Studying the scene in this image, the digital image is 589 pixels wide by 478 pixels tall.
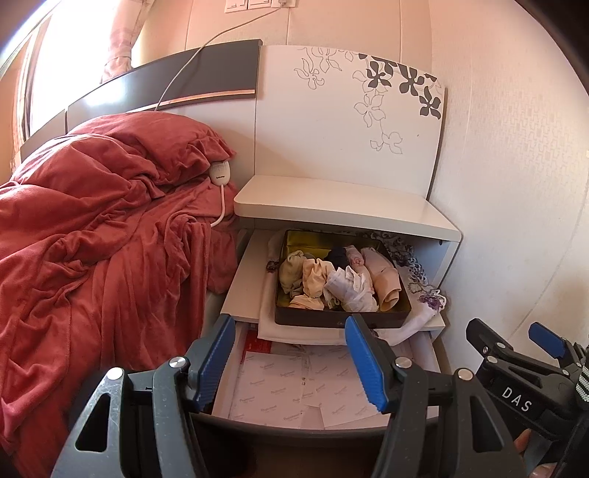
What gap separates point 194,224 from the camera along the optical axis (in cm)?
37.9

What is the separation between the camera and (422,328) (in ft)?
1.436

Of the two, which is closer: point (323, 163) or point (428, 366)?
point (428, 366)

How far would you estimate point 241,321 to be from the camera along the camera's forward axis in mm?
473

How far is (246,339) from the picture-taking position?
51.5cm

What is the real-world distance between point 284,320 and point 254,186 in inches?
12.97

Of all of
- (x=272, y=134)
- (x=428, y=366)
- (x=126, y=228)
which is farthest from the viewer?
(x=272, y=134)

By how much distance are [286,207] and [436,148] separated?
0.522 meters

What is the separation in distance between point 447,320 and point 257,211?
549mm

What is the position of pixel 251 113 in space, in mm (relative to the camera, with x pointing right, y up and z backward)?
(-112, 394, -550)

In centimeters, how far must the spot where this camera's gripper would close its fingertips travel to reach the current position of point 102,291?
26.2

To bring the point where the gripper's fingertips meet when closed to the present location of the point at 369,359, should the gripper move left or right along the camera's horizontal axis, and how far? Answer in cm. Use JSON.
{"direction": "right", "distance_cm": 3.2}

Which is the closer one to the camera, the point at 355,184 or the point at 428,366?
the point at 428,366

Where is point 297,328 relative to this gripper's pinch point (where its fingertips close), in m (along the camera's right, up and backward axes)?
(0.013, -0.112, -0.295)

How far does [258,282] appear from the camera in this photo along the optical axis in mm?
525

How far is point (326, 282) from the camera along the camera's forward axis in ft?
1.393

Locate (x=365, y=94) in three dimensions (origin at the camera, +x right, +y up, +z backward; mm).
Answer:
(207, 439, -492)

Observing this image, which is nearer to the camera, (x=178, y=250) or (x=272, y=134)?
(x=178, y=250)

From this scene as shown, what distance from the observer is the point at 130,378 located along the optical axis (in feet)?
0.207

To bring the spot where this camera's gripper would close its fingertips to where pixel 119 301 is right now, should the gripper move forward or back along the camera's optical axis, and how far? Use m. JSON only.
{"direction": "forward", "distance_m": 0.099}

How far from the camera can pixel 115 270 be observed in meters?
0.245

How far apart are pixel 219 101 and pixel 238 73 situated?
101 mm

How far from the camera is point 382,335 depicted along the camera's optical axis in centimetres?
42.4

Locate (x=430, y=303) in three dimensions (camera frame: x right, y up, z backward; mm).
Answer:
(325, -118, -451)

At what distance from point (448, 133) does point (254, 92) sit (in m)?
0.579

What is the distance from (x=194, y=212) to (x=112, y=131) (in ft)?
0.986

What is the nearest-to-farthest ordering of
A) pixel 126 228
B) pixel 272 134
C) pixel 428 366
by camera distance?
1. pixel 126 228
2. pixel 428 366
3. pixel 272 134
